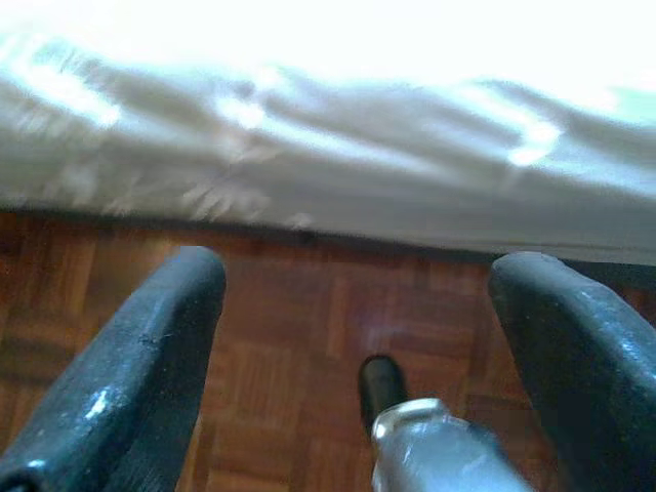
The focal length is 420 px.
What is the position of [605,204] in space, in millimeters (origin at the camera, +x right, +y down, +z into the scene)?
(187, -28, 280)

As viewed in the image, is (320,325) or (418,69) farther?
(320,325)

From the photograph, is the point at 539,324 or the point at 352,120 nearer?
the point at 539,324

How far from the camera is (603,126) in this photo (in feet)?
0.798

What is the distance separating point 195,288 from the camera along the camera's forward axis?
0.265 feet

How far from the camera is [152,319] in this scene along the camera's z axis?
0.218 feet

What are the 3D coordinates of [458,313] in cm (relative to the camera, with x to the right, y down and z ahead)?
(20.6, 11.1, 66.8)

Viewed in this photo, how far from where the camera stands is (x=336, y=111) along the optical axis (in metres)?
0.255

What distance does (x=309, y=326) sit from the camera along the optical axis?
682 millimetres

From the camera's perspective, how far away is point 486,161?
260 mm

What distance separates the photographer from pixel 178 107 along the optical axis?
263mm

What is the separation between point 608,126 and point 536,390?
224 mm

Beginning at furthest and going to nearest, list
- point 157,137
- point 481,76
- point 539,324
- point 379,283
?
point 379,283
point 157,137
point 481,76
point 539,324

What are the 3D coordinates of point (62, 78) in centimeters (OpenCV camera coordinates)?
(-17.4, -10.7, 26.3)

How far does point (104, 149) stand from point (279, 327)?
1.457 ft

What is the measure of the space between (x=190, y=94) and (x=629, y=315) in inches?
10.16

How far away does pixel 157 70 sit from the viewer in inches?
10.01

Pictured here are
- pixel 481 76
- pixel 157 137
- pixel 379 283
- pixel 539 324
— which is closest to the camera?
pixel 539 324

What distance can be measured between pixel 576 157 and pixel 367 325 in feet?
1.531

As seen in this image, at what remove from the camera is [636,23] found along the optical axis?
0.239 metres

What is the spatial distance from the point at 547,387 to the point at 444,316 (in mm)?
612

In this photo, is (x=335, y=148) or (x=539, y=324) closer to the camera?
(x=539, y=324)

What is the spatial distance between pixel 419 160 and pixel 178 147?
0.164 m
